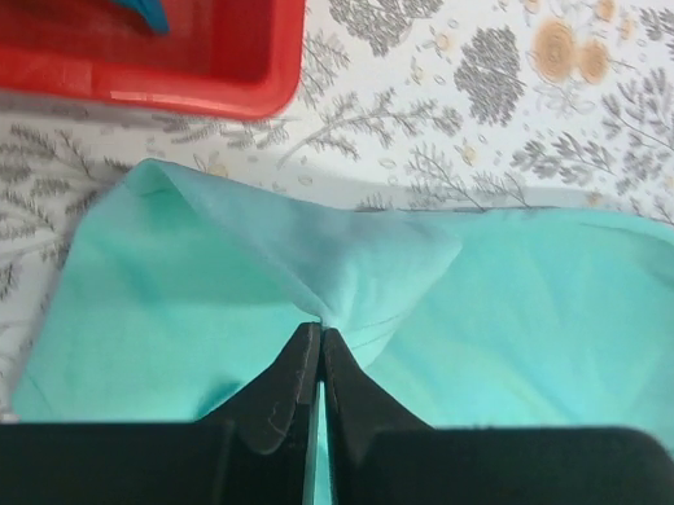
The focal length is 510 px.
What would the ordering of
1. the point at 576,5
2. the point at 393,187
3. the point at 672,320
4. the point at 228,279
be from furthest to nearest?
the point at 672,320
the point at 576,5
the point at 393,187
the point at 228,279

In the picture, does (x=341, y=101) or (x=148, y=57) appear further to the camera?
(x=341, y=101)

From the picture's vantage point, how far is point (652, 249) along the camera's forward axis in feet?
1.437

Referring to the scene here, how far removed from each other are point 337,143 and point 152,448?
278 mm

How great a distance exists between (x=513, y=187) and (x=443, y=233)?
7.6cm

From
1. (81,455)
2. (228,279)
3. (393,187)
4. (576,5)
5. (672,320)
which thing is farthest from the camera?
(672,320)

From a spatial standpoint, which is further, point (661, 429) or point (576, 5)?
point (661, 429)

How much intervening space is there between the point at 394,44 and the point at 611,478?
1.004 feet

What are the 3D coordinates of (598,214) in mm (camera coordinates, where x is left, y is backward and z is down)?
(-205, -404, -30)

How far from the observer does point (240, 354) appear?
0.292 m

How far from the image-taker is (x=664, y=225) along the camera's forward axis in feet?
1.443

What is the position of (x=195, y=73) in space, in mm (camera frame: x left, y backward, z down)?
(70, -253, -89)

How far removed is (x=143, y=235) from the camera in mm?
254

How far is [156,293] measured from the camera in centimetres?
26.4

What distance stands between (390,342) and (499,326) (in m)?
0.094

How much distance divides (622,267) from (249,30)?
14.51 inches

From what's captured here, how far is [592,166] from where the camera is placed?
399 millimetres

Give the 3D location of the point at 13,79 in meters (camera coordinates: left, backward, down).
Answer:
(0.102, -0.158, -0.054)

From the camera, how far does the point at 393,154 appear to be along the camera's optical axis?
1.036 feet

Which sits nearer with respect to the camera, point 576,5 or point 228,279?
point 228,279

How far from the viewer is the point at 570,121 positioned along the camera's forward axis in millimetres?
379

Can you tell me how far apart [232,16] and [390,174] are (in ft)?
0.429

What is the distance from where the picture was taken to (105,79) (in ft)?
0.555
